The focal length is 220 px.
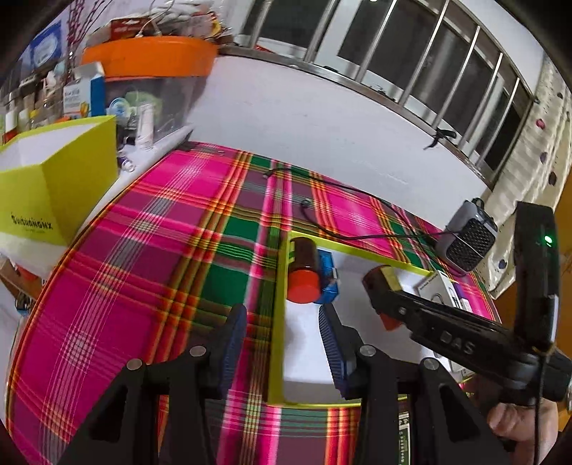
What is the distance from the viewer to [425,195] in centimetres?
62.2

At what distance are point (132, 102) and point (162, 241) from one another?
319 mm

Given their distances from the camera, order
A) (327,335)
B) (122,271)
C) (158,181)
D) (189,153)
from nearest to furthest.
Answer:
(327,335) < (122,271) < (158,181) < (189,153)

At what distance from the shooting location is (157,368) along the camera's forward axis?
2.66 inches

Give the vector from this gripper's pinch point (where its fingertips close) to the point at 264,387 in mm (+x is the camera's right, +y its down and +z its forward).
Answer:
(-14, 64, 5)

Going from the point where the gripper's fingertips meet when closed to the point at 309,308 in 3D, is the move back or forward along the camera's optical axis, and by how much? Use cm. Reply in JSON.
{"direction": "forward", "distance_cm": 6.1}

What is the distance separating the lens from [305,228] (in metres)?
0.274

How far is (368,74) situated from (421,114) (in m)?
0.229

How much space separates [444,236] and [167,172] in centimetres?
49.5

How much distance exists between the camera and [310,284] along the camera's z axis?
17.8cm

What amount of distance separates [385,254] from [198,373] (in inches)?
11.68

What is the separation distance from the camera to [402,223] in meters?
0.398

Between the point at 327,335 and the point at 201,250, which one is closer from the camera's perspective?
the point at 327,335

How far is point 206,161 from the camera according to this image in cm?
33.3

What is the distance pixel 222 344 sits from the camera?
8.1 centimetres

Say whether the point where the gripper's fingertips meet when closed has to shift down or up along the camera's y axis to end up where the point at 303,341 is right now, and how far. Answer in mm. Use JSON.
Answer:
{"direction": "down", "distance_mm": 40}

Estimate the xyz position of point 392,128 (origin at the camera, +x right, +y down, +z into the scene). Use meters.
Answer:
(0.303, -0.340, 0.485)

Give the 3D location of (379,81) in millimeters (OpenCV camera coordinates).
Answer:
(270, -480, 436)

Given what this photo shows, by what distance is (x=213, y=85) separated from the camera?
41.1 cm

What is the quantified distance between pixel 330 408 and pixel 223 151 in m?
0.423

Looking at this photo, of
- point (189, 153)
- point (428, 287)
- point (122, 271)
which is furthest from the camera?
point (189, 153)

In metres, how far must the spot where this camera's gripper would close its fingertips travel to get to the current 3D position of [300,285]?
0.048

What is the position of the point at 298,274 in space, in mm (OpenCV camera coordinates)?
(12, 20, 180)

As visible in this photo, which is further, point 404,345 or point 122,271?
point 404,345

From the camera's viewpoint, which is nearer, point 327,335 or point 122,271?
point 327,335

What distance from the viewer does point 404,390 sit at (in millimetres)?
62

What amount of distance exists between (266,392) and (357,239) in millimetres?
230
